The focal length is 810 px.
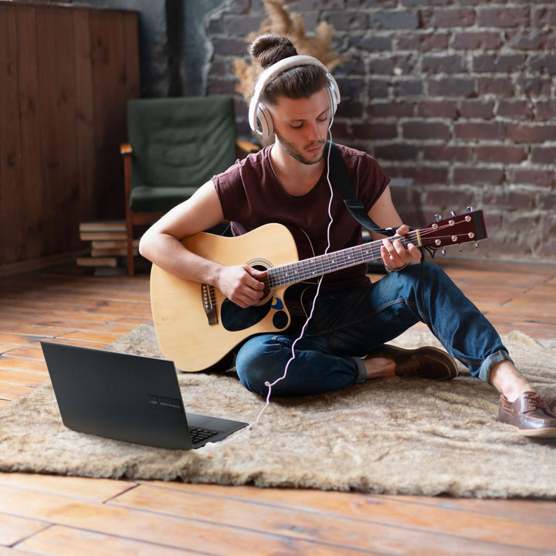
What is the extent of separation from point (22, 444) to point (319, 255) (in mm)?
884

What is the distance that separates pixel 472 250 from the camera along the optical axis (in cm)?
435

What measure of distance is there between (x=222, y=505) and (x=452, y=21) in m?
3.27

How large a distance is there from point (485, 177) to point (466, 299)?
2.31 metres

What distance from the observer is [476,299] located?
11.4 feet

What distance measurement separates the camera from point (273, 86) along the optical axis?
211 cm

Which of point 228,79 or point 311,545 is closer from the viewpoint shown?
point 311,545

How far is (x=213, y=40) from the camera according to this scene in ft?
15.5

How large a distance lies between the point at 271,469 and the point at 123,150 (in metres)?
2.71

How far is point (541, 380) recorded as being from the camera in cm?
229

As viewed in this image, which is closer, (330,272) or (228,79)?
(330,272)

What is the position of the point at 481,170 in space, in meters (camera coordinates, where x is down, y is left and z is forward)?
(-0.56, -1.06, 4.24)

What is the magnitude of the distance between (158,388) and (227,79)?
3294 mm

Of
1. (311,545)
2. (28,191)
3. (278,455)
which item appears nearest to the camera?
(311,545)

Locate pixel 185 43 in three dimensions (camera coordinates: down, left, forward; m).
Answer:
(-1.38, 0.54, 4.77)

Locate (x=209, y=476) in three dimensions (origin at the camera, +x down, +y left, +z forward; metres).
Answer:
(0.41, 0.14, 1.69)

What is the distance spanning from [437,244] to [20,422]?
3.66ft

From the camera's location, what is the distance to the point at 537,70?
4035mm

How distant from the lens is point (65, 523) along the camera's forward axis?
1.53 m

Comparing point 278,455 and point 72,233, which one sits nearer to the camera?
point 278,455

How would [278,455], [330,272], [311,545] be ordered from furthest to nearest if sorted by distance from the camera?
[330,272] > [278,455] > [311,545]

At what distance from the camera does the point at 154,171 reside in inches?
168

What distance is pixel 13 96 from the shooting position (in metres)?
3.95
